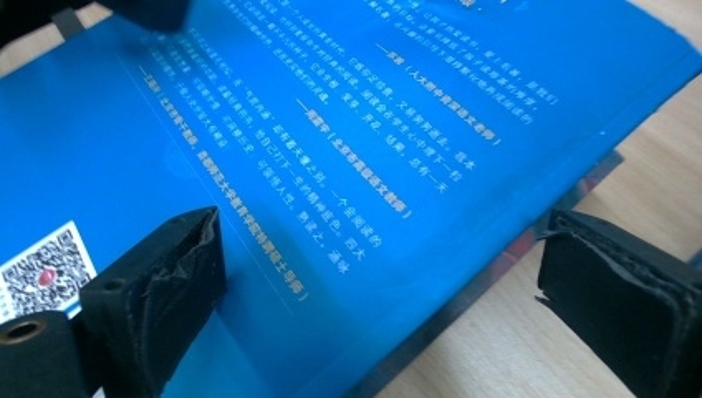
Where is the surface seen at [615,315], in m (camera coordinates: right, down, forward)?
(0.050, 0.022, 0.067)

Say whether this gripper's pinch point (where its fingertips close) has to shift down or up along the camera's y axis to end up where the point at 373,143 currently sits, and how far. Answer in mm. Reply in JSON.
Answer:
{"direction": "up", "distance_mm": 25}

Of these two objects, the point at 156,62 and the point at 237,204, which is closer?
the point at 237,204

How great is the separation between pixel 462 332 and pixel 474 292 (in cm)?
3.0

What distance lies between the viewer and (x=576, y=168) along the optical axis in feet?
0.351

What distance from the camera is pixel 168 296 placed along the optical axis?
65mm

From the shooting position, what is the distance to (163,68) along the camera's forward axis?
14.7 cm

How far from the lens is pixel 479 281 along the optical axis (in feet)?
0.520

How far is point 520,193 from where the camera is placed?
0.335 feet

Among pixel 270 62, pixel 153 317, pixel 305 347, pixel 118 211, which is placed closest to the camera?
pixel 153 317

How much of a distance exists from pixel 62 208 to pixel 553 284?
14.3cm

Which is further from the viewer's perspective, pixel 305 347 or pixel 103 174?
pixel 103 174

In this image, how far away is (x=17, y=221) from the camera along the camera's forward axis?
11.3 centimetres

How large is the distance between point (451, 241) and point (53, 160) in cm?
13.8

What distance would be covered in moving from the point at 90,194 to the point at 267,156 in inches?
2.32

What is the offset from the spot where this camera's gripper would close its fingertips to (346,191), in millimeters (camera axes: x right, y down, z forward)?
(-10, -9, 3)

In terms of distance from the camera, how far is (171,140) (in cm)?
12.1

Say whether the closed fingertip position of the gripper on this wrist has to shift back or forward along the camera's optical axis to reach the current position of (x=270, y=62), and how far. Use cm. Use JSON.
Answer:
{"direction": "forward", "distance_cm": 1.8}

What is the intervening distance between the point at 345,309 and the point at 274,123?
0.201 feet

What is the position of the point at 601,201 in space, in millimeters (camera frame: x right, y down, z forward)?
(143, 2, 203)

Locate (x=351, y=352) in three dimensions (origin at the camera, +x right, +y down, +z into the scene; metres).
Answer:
(0.000, 0.036, 0.083)

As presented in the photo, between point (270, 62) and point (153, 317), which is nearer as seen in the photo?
point (153, 317)

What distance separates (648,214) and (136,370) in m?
0.243

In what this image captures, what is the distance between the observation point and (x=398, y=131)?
0.393ft

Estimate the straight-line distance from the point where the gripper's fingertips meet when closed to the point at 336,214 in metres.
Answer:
0.013

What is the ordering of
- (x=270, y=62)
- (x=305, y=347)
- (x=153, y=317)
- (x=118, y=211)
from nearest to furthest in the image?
(x=153, y=317), (x=305, y=347), (x=118, y=211), (x=270, y=62)

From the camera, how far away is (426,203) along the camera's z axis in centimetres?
11.1
